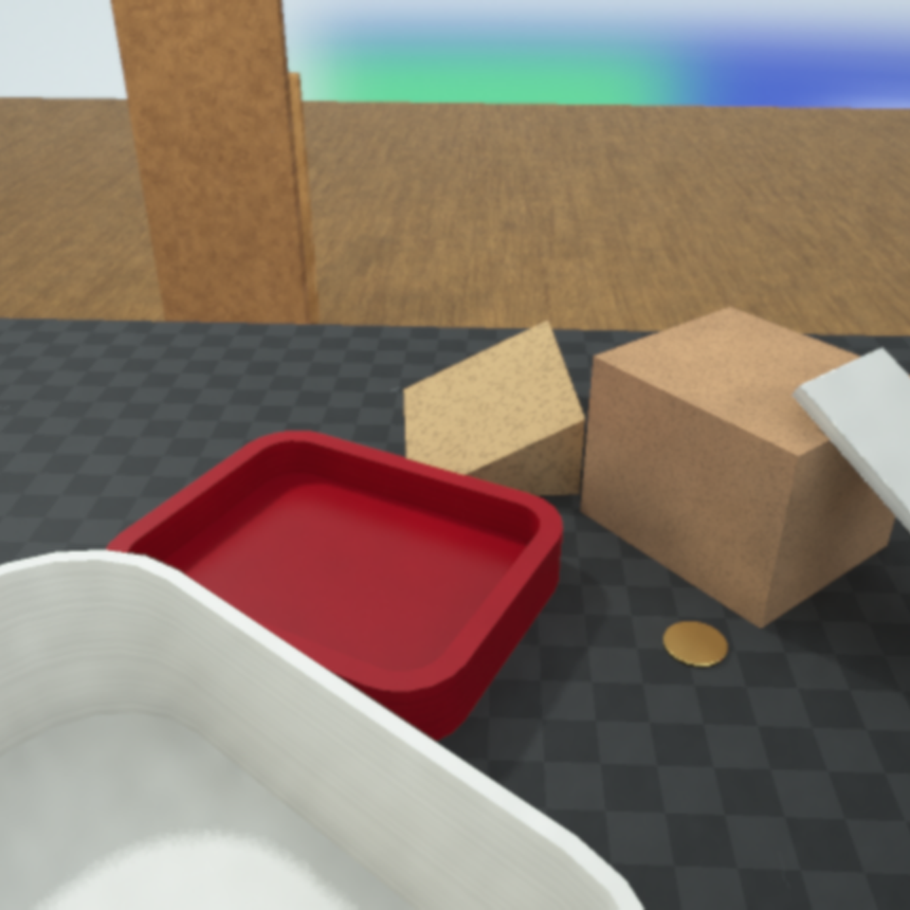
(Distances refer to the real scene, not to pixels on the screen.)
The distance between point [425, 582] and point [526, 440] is 92 millimetres.
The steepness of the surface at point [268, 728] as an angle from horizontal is 90 deg.
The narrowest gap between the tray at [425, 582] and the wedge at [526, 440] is 5 millimetres.
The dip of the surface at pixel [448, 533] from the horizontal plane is 0 deg.
